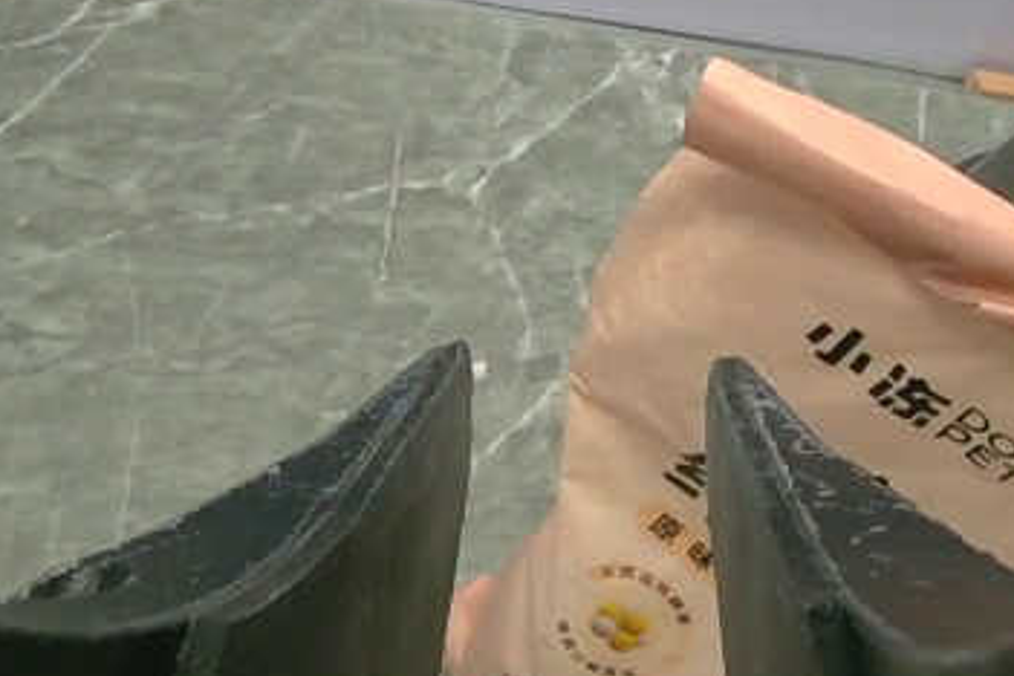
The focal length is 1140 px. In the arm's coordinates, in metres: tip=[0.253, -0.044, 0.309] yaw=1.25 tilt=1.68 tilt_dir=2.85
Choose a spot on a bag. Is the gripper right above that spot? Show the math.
Bag: pixel (957, 495)
Spot straight below the gripper: below the image
Offset right in the image ≈ 0.099 m
Offset up in the image ≈ 0.045 m
Image right, in the arm's axes = (cos(yaw), sin(yaw)) = (cos(1.25), sin(1.25)) = (0.315, 0.949)
Image up, in the arm's axes = (-sin(yaw), cos(yaw)) = (-0.949, 0.315)
Move = offset right * image right + offset up * image up = 0.099 * (0.315, 0.949) + 0.045 * (-0.949, 0.315) = (-0.012, 0.108) m
New position = tip + move = (0.253, -0.044) + (-0.012, 0.108) = (0.241, 0.064) m
Length of the move = sqrt((-0.012)^2 + 0.108^2) = 0.109 m
Lined up (within 0.02 m)? 0.109 >= 0.02, so no
